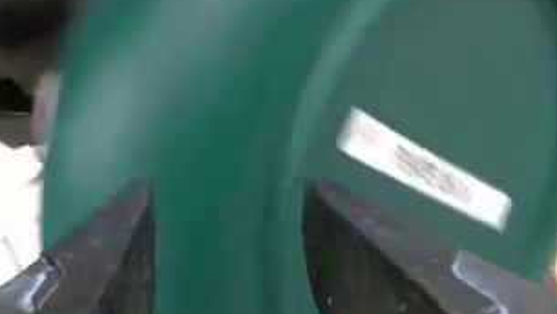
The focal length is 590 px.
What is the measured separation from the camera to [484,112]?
7.33 inches

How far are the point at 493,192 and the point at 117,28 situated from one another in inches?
5.41

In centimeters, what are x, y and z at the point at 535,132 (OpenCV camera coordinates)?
(8.2, -0.9, 21.1)

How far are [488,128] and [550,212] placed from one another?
0.188 ft

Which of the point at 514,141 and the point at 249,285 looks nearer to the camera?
the point at 249,285

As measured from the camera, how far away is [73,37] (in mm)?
119

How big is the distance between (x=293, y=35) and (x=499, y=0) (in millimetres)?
79

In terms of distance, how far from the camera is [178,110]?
111 mm

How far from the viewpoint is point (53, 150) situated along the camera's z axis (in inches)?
4.60

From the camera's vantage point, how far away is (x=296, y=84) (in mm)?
117

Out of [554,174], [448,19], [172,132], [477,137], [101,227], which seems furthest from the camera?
[554,174]

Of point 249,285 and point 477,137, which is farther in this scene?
point 477,137

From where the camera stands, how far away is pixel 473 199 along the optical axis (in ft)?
0.639

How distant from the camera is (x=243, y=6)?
112 millimetres

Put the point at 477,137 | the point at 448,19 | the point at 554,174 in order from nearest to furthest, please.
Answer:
the point at 448,19 < the point at 477,137 < the point at 554,174

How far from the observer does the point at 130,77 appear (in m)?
0.112

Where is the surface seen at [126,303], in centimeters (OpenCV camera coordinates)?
(-2.0, 1.9, 7.6)

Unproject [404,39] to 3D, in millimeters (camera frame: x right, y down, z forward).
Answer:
(29, -28, 147)

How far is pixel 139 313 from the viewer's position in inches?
3.39

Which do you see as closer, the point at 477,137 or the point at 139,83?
the point at 139,83

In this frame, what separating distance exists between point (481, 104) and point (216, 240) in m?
0.102
